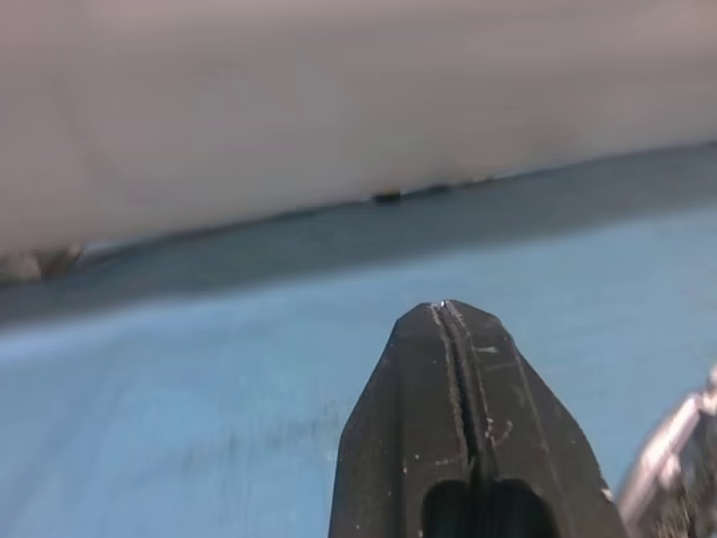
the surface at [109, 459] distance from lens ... 30cm
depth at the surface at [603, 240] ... 45cm
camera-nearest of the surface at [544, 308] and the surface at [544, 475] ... The surface at [544, 475]
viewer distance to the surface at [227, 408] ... 33cm
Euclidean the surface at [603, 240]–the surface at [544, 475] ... 43cm
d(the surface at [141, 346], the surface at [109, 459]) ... 12cm
